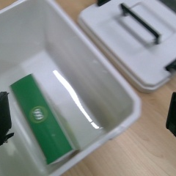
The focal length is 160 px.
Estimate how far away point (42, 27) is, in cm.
30.5
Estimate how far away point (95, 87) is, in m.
0.256
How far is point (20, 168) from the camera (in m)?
0.271
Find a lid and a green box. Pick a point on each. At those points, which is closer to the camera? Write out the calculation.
Lid: at (144, 40), depth ≈ 32.1 cm
Green box: at (42, 121), depth ≈ 25.3 cm
Comparison: 25.3 < 32.1
Answer: green box
